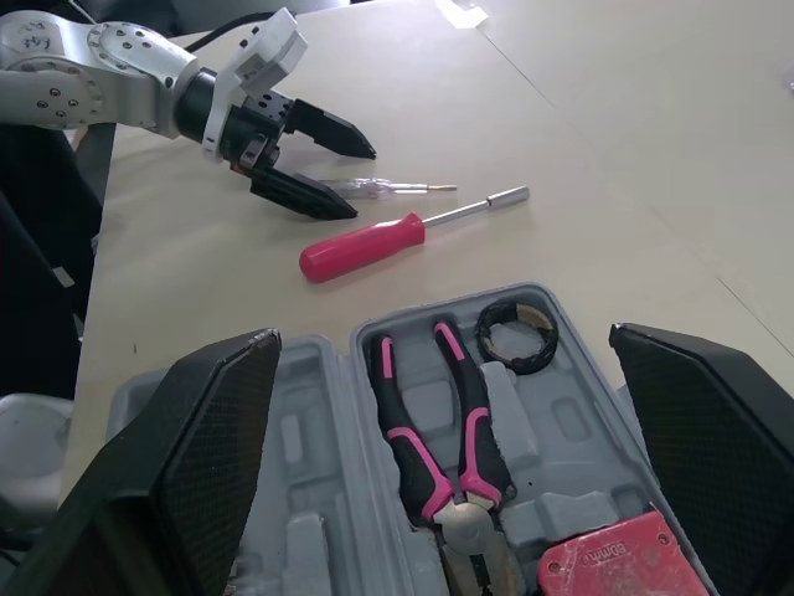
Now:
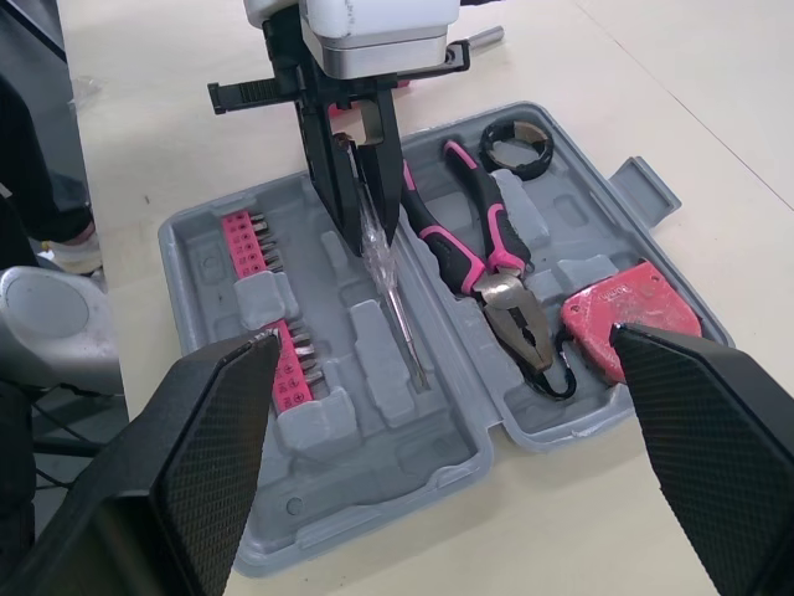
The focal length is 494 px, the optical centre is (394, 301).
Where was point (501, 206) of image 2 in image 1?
[486, 411]
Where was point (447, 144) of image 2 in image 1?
[437, 325]
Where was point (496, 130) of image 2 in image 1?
[496, 312]
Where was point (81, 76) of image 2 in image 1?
[112, 211]
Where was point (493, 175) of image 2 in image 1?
[482, 369]
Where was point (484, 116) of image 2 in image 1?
[484, 295]
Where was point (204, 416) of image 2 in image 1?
on the gripper
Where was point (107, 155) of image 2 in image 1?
[108, 292]
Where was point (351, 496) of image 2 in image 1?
out of view
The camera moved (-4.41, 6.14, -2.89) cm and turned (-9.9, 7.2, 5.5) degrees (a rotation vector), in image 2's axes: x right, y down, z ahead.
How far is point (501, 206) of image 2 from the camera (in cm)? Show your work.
In image 1: (486, 411)
Lens distortion: small
Without the rotation = (486, 411) rotated by (9.9, -7.2, -5.5) degrees = (427, 317)
Disparity in y = 317 - 206 = 111 px
Pixels from centre = 317 - 301 = 16 px
Depth = (focal length * move down - pixels from centre * move ahead) / disparity = (494 * 6.14 - 16 * (-2.89)) / 111 = (3033.16 - (-46.24)) / 111 = 3079.4 / 111 = 27.7 cm
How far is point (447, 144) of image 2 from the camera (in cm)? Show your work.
In image 1: (437, 325)
Lens distortion: small
Without the rotation = (437, 325) rotated by (9.9, -7.2, -5.5) degrees = (373, 238)
Disparity in y = 238 - 144 = 94 px
Pixels from centre = 238 - 301 = -63 px
Depth = (focal length * move down - pixels from centre * move ahead) / disparity = (494 * 6.14 - (-63) * (-2.89)) / 94 = (3033.16 - 182.07) / 94 = 2851.09 / 94 = 30.3 cm
